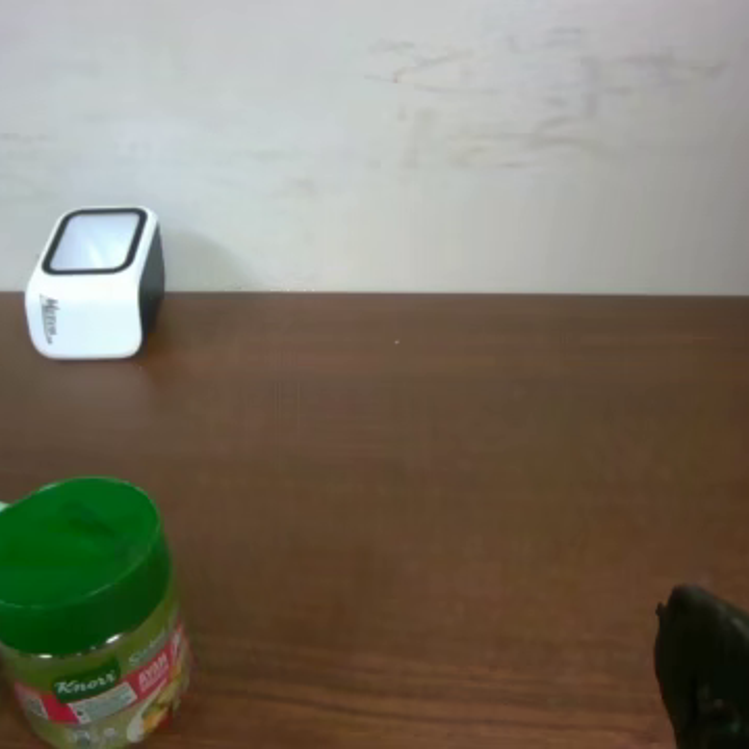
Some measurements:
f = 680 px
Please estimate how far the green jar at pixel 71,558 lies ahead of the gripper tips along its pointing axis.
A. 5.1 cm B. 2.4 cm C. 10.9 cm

C

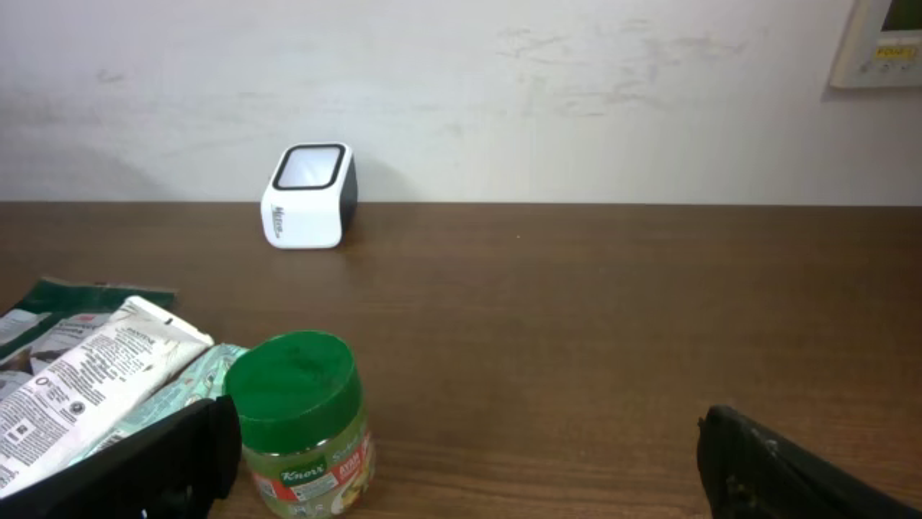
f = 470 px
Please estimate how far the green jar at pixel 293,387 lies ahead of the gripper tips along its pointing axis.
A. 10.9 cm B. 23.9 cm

A

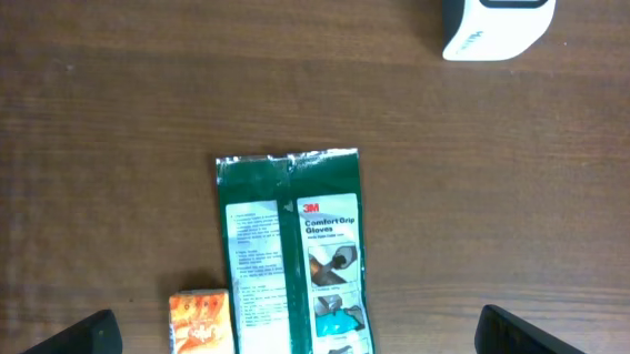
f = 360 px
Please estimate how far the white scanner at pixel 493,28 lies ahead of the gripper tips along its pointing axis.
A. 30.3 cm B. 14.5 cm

A

